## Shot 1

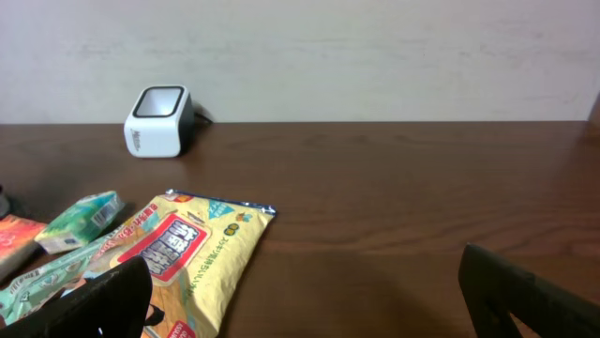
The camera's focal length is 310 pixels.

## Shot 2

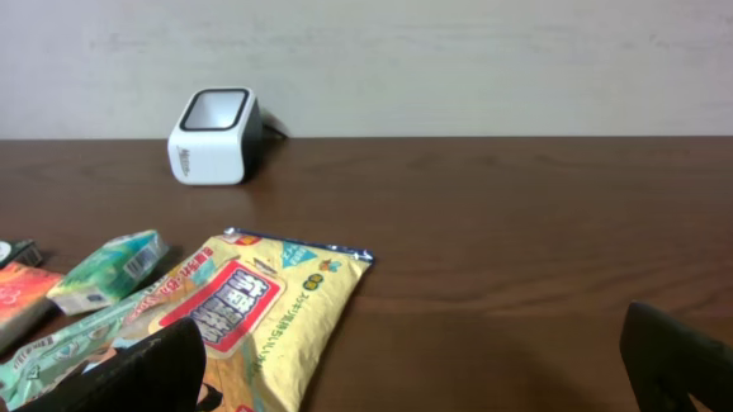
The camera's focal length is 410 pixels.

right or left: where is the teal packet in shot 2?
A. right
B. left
B.
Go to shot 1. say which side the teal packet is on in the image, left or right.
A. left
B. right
A.
